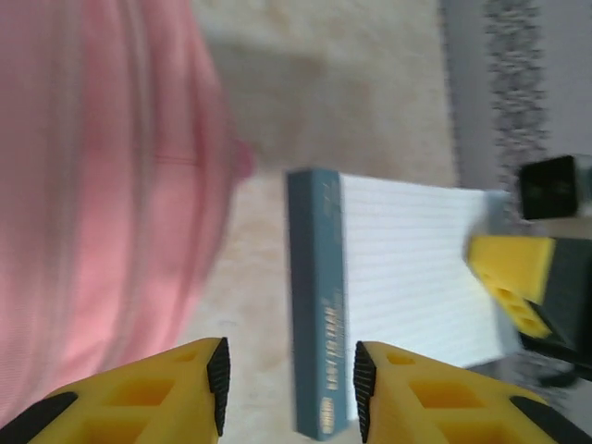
Aligning the claw with the pink fabric at (124, 166) in the gripper's frame takes 69 mm left and 29 mm up.
The forward offset of the pink fabric at (124, 166) from the gripper's fingertips along the tool axis is 74 mm.
